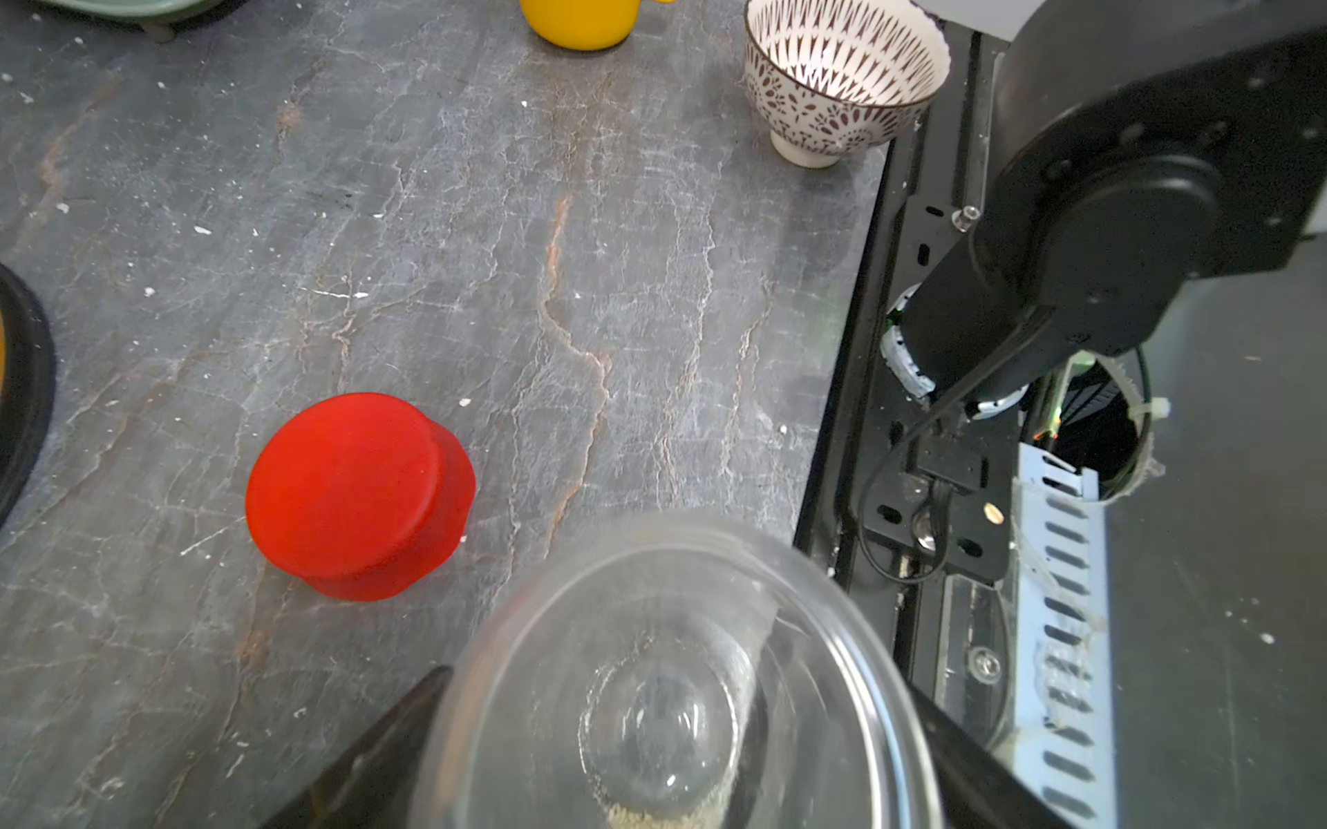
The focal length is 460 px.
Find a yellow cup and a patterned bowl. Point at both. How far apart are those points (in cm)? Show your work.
Yellow cup: pixel (578, 32), depth ≈ 30.0 cm
Patterned bowl: pixel (845, 61), depth ≈ 29.2 cm
Difference across the image ≈ 17.1 cm
Depth difference = 30.0 - 29.2 = 0.8 cm
Total distance = √(difference across the image² + depth difference²) = √(17.1² + 0.8²) = 17.1 cm
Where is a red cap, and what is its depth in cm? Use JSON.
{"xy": [361, 481], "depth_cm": 16.3}
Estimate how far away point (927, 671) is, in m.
0.18
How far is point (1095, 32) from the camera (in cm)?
12.2
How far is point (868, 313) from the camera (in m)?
0.25
